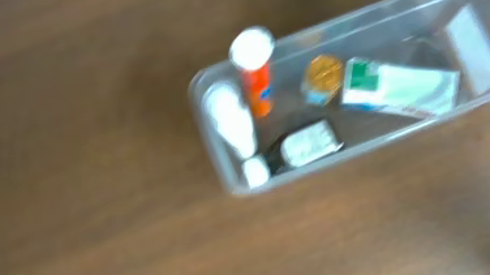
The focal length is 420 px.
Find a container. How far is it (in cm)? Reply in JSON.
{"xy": [445, 28], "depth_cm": 49.9}
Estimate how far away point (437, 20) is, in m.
0.482
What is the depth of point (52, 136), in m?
0.520
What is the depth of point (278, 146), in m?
0.471
